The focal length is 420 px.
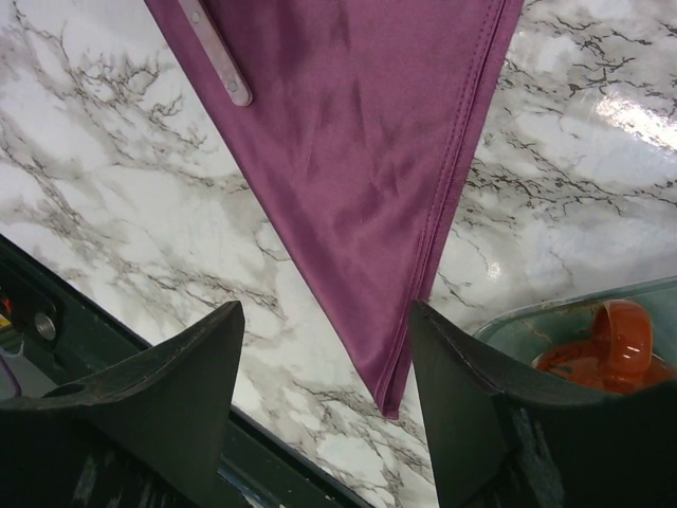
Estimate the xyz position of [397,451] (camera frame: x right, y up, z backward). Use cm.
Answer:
(4.0, -13.9, -29.5)

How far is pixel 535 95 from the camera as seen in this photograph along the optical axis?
197mm

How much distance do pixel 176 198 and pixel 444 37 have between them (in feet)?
0.699

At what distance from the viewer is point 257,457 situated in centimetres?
36.0

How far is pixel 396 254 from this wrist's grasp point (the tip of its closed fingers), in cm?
10.7

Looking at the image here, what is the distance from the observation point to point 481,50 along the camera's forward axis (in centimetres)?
19.9

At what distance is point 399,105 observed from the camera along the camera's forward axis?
22.2cm

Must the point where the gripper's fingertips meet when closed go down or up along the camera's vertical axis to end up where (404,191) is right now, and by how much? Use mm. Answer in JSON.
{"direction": "up", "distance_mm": 56}

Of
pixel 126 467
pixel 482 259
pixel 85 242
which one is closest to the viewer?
pixel 126 467

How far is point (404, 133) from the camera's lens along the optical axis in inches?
8.86

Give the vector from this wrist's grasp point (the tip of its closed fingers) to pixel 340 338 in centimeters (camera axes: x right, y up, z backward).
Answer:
(0.5, -3.5, -12.9)

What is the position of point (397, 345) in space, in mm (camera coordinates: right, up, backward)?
(35, -56, -260)

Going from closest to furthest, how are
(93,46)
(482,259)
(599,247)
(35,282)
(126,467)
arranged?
(126,467) → (599,247) → (482,259) → (93,46) → (35,282)

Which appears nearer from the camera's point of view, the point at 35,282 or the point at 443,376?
the point at 443,376

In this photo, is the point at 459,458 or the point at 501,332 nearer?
the point at 459,458

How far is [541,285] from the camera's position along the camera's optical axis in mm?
222

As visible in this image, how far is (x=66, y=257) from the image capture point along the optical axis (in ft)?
1.263

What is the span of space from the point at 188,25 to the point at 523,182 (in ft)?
0.723

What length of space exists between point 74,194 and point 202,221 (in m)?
0.139

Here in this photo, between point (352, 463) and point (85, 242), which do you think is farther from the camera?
point (85, 242)

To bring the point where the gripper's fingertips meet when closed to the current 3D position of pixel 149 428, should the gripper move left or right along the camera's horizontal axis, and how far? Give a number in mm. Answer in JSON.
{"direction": "left", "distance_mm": 29}

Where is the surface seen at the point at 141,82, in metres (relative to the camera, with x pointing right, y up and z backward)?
(-0.141, 0.122, -0.289)

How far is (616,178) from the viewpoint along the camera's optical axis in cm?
19.4

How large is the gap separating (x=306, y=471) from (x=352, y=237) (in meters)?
0.212

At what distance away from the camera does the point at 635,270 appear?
20.2 centimetres

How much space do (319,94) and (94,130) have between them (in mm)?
199

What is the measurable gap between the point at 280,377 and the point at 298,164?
0.536 ft
